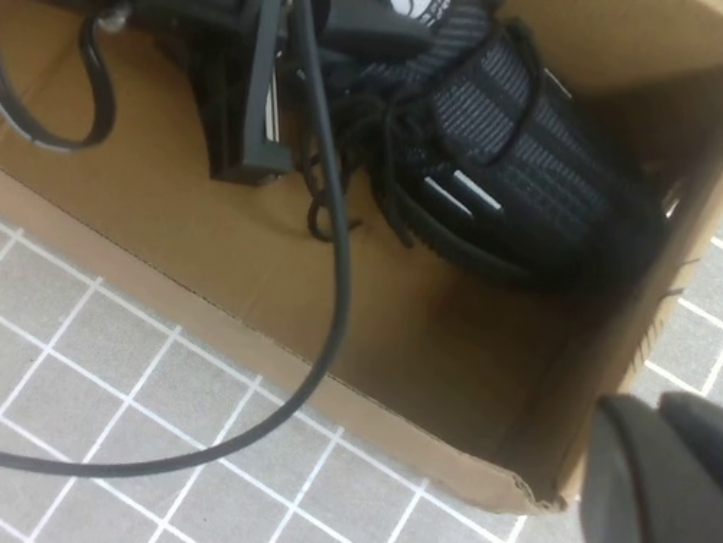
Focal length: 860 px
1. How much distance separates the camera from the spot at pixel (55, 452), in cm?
approximately 41.3 centimeters
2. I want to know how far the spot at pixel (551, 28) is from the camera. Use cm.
approximately 42.6 centimeters
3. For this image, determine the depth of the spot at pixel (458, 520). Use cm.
approximately 42.2 centimeters
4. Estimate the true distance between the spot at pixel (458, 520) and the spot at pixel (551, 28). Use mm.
approximately 241 millimeters
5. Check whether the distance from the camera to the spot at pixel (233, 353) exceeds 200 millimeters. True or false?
true
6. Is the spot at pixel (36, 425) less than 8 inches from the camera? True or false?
false
